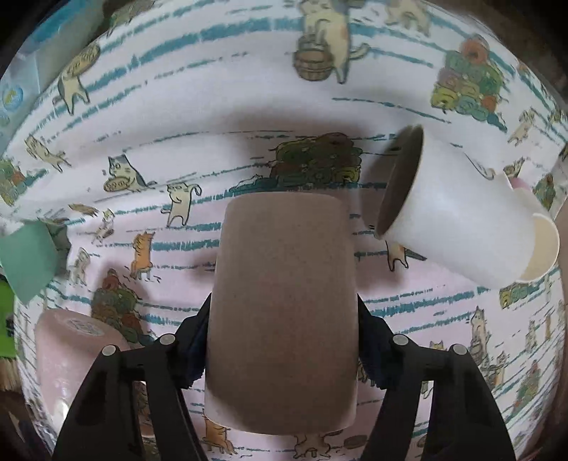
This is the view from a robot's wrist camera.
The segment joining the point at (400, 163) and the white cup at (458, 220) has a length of 3.1in.
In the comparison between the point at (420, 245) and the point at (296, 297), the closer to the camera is the point at (296, 297).
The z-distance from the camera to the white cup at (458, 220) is 3.5in.
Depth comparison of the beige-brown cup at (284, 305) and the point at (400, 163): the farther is the point at (400, 163).
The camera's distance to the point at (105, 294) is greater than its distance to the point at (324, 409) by 3.4in.
